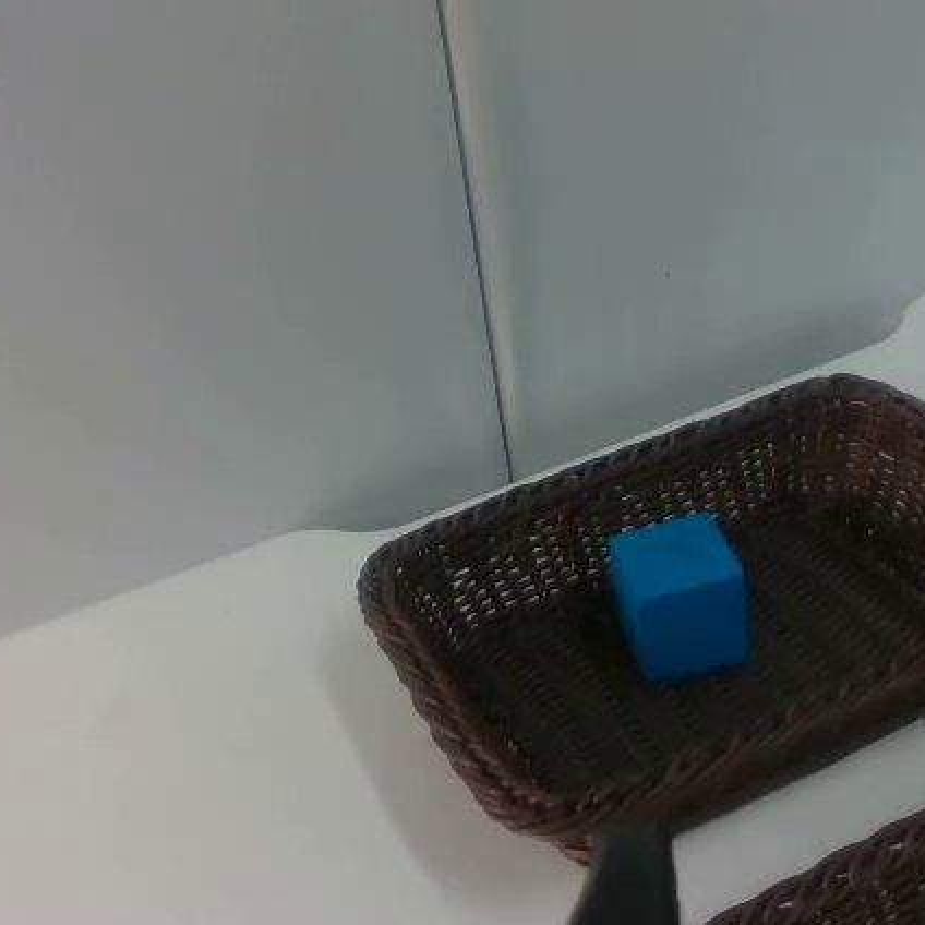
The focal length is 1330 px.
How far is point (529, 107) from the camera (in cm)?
65.6
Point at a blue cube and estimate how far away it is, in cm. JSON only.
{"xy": [679, 594], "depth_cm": 56.9}
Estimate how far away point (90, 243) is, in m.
0.59
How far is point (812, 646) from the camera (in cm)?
61.1
